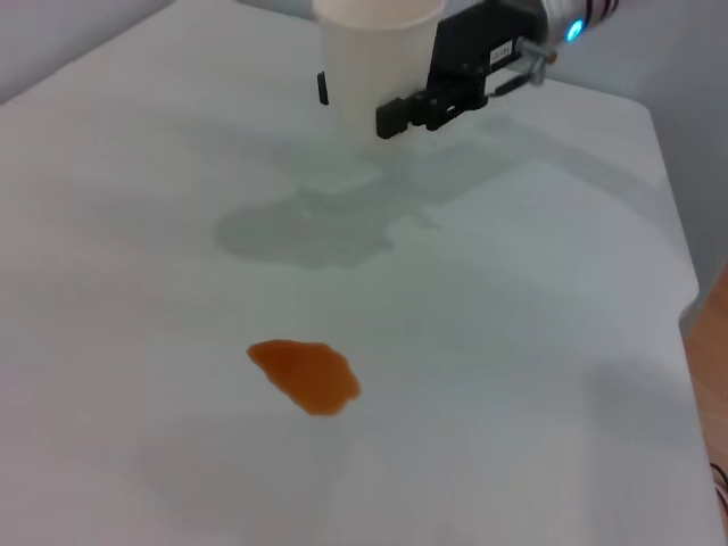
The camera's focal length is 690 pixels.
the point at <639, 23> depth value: 79 cm
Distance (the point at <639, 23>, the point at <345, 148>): 40 cm
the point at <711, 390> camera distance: 153 cm
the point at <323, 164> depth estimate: 60 cm
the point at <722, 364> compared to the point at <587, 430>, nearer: the point at <587, 430>
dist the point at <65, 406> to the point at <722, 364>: 161 cm
